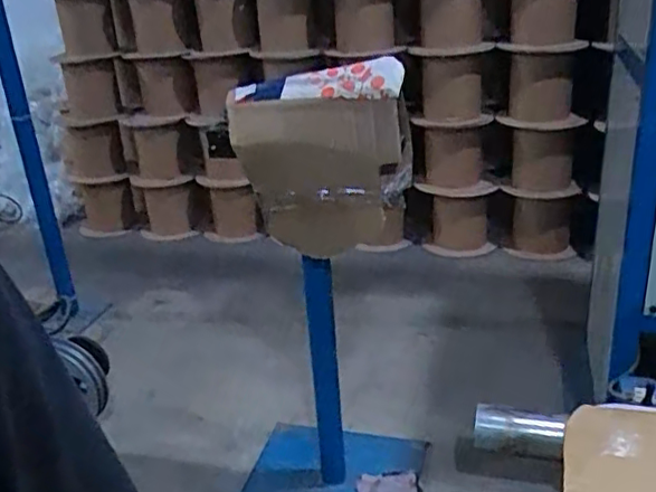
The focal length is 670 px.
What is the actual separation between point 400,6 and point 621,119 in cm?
85.2

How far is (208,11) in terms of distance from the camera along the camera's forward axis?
265.0cm

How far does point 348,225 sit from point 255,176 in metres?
0.211

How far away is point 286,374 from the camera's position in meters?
2.331

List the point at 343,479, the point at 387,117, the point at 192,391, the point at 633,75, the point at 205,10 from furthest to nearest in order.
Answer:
the point at 205,10 → the point at 192,391 → the point at 633,75 → the point at 343,479 → the point at 387,117

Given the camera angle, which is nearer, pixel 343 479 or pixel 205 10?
pixel 343 479

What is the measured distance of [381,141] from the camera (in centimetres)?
128.0

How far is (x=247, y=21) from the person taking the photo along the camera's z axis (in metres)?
2.618

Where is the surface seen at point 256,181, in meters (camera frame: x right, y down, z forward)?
(-0.145, -0.130, 1.362)

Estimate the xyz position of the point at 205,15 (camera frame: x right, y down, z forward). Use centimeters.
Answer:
(-48.6, -91.3, 266.1)

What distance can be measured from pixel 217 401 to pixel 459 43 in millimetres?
1671

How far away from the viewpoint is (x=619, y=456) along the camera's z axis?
77.6 centimetres

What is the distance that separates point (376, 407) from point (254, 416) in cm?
40.5

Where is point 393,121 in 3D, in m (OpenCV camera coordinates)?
(0.123, -0.233, 1.255)

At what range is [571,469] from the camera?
30.46 inches

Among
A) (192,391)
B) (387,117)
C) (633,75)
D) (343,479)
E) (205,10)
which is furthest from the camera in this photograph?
(205,10)

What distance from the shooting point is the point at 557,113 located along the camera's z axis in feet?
8.759

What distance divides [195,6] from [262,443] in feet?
5.643

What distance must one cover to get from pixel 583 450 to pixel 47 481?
26.15 inches

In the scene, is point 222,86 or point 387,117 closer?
point 387,117

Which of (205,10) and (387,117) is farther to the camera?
(205,10)

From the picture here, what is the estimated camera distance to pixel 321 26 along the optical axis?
8.423 feet

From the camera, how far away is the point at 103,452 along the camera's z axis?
14.75 inches
